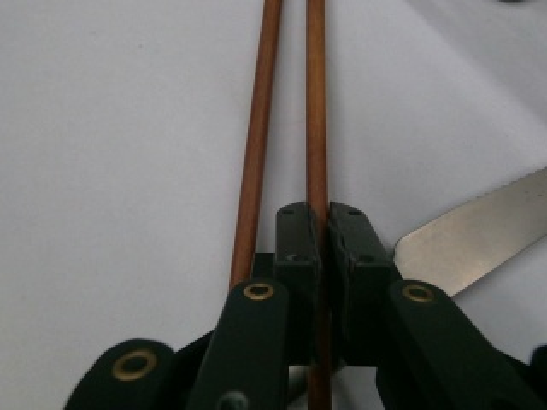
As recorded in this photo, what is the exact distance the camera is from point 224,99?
134mm

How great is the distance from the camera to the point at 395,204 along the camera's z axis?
0.115 m

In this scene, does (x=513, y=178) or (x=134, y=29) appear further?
(x=134, y=29)

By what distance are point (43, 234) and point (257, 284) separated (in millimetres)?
86

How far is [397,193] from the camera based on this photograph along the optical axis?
117 millimetres

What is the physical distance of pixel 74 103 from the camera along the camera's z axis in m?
0.138

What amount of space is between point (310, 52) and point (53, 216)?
4.06 inches

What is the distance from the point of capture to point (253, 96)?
128 mm

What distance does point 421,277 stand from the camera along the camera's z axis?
0.103m

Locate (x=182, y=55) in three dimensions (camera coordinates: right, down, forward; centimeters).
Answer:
(-3.5, -5.8, 14.4)

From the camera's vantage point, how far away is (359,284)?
0.235 feet

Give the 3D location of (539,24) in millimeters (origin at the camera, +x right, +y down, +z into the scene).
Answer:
(101, -69, 138)

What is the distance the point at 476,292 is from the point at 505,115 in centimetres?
6.3

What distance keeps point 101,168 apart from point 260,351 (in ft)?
0.323

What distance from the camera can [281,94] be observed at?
131 millimetres

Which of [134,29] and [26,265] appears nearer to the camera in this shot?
[26,265]

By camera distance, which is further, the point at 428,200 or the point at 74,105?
the point at 74,105

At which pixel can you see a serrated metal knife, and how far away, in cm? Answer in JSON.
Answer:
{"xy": [515, 212], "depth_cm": 10.7}
